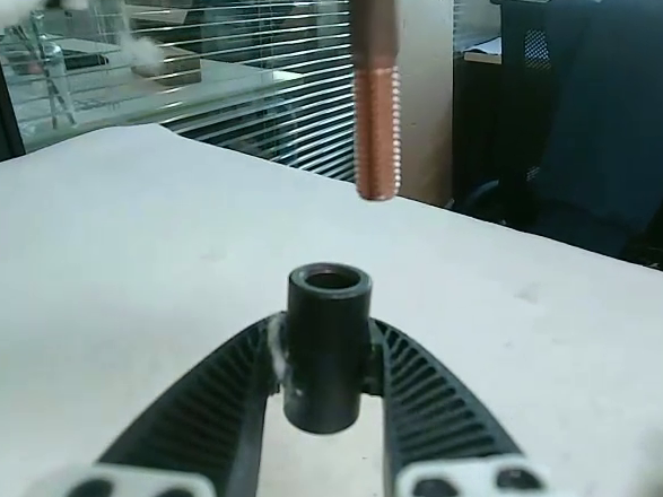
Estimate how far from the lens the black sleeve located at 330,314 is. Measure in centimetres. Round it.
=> The depth is 12 cm.
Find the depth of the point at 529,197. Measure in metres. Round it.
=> Close to 0.57 m.
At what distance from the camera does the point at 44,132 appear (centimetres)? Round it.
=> Maybe 72 cm.
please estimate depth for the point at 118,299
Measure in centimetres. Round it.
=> The point at 118,299 sits about 37 cm away.
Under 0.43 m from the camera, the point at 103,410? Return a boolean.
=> True
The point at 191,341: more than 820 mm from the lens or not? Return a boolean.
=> False
